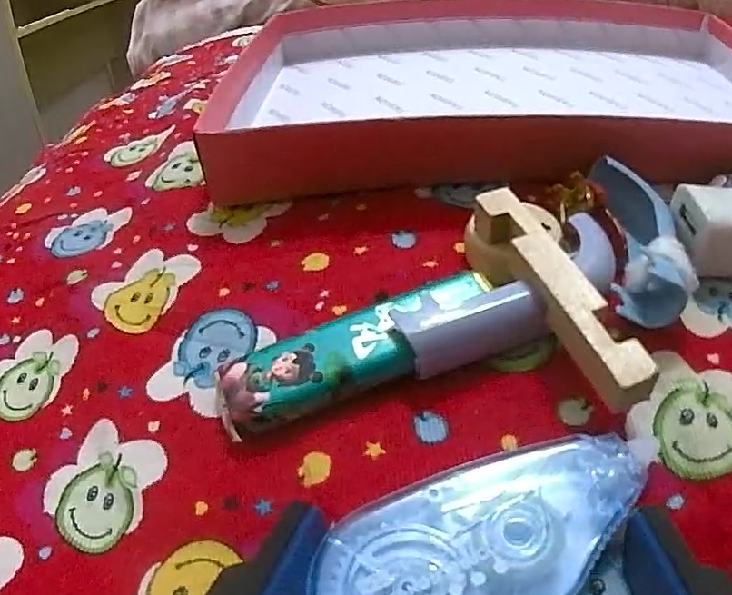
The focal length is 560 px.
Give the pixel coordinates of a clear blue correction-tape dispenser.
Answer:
(470, 558)

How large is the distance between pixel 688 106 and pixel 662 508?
23.4 cm

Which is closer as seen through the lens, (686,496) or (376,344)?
(686,496)

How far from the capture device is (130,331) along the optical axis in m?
0.17

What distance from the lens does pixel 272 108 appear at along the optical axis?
0.28 meters

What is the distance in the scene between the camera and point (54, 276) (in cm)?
20.1

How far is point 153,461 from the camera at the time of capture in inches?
5.43

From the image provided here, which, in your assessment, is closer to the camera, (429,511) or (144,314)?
(429,511)

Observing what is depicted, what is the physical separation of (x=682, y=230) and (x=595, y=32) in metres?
0.21

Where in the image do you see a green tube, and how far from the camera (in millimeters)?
[361, 358], 139 millimeters

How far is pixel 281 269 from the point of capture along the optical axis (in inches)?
7.20

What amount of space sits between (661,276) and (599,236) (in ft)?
0.09

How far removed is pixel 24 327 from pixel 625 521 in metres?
0.21

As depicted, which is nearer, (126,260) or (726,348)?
(726,348)

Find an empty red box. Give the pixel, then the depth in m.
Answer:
(525, 99), 0.254 m

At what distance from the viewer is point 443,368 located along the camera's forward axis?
139 mm

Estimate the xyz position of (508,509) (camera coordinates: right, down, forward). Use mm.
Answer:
(28, 43, 104)

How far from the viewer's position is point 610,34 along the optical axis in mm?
303

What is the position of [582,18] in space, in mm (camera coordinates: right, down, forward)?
(126, -181, 302)

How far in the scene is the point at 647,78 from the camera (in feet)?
0.89
